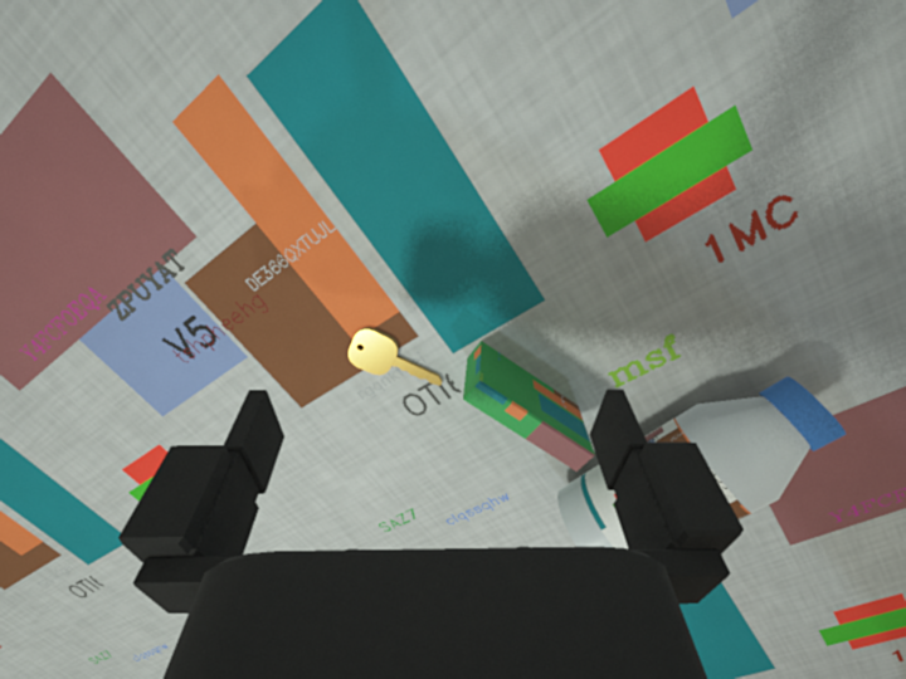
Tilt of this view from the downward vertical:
25 deg
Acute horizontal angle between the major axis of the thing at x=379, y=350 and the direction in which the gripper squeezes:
25 deg
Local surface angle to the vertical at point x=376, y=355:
90 deg
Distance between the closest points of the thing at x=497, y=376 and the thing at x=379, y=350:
1.8 cm
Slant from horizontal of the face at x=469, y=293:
0 deg
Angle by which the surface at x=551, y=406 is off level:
90 deg
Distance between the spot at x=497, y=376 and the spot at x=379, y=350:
6.3 cm
